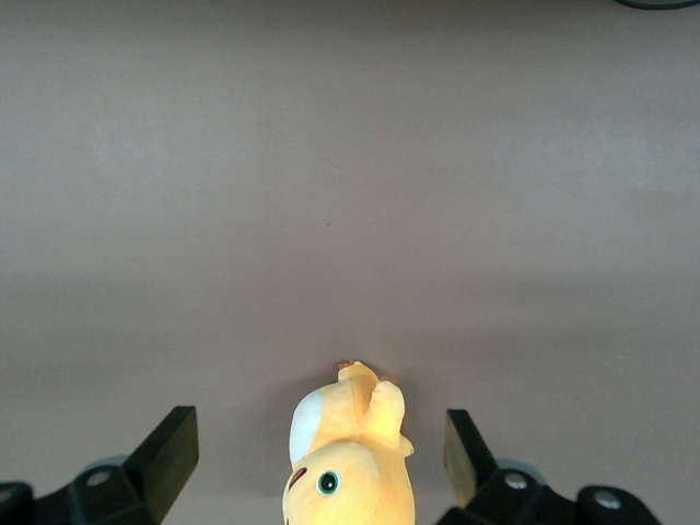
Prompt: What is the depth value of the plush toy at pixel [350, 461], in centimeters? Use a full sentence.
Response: From where the picture was taken, the plush toy at pixel [350, 461] is about 39.6 cm away.

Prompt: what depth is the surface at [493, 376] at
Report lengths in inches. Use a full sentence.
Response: From the viewpoint of this photo, the surface at [493, 376] is 21.5 in away.

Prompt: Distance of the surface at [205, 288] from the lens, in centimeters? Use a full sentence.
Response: The distance between the lens and the surface at [205, 288] is 53.9 cm.

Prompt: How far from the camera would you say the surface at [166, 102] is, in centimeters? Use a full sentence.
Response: In camera coordinates, the surface at [166, 102] has a depth of 51.1 cm.

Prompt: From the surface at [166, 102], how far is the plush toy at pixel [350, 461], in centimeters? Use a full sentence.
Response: The surface at [166, 102] and the plush toy at pixel [350, 461] sit about 44.2 cm from each other.

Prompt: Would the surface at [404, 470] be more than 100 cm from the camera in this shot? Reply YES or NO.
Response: NO

